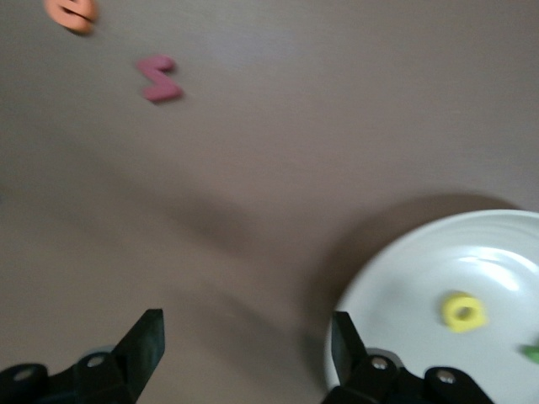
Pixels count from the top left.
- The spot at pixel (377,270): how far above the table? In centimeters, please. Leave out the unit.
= 2.1
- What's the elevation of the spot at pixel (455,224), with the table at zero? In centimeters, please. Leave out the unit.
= 2.1
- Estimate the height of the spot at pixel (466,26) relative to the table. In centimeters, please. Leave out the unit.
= 0.0
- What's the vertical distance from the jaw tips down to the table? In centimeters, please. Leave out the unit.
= 6.9
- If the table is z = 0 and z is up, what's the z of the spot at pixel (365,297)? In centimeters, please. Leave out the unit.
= 1.6
